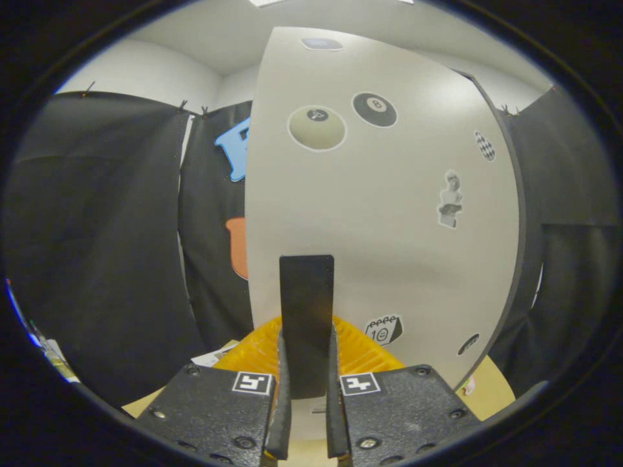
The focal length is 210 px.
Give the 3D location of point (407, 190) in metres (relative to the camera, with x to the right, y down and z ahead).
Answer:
(0.096, -0.049, 0.189)

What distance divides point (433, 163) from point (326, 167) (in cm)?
12.7

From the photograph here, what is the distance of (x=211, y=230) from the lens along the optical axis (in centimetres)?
93.7

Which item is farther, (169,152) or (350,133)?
(169,152)

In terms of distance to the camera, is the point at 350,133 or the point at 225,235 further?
the point at 225,235

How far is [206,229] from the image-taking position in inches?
37.02

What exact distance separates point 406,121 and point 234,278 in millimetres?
959

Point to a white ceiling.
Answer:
(196, 39)

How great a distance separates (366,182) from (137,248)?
1.04 meters

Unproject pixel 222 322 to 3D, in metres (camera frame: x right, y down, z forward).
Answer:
(-0.479, 0.557, 0.966)

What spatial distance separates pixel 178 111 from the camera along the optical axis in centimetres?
80.3

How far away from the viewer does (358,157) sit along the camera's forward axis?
17.9cm

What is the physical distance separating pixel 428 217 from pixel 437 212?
16mm

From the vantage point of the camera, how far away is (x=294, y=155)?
0.562 feet

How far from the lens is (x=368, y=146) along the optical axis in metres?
0.18

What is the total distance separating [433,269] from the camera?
7.91 inches

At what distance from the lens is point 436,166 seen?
19.2cm

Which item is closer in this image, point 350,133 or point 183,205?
point 350,133
